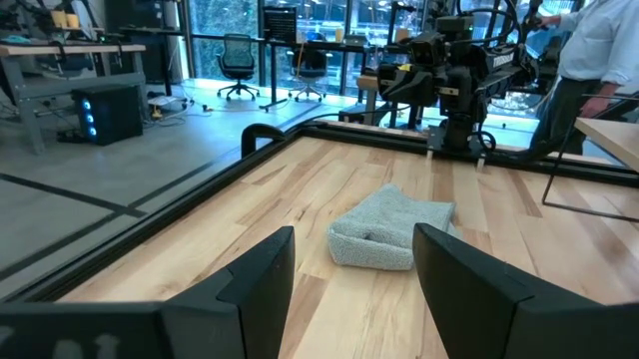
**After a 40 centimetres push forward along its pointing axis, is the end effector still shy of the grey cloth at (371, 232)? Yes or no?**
no

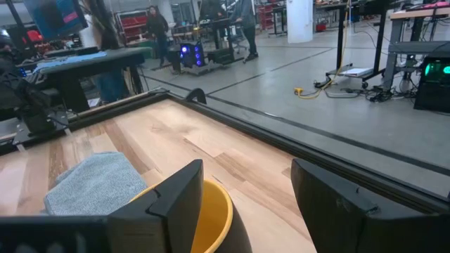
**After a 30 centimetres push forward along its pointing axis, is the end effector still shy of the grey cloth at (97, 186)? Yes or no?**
no

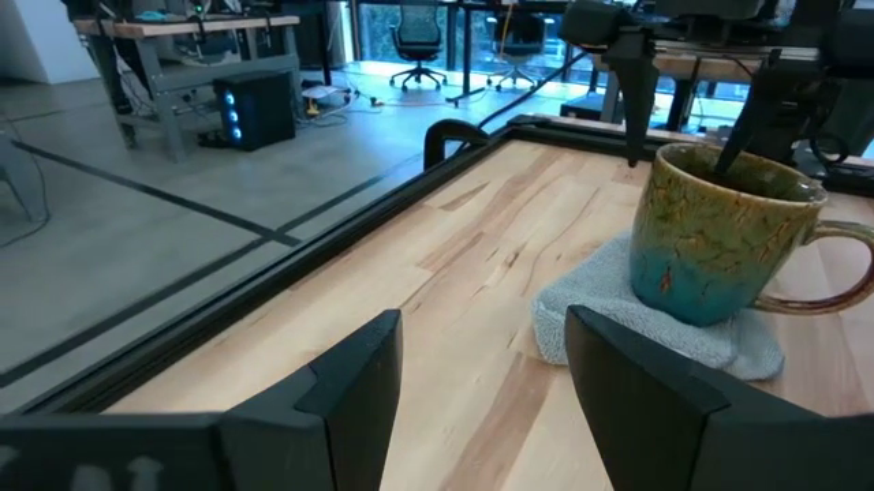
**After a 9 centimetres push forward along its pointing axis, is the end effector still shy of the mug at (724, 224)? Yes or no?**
yes

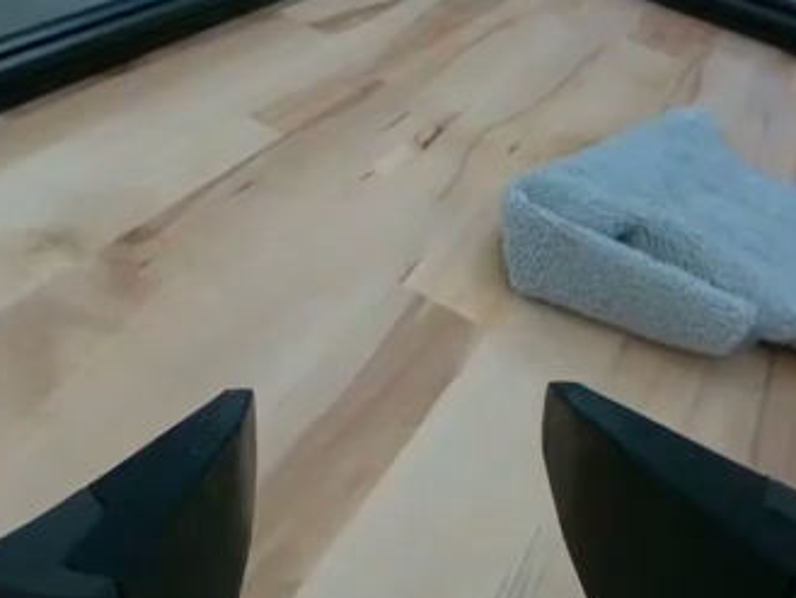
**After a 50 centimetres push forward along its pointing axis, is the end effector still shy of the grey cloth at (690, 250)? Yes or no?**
no

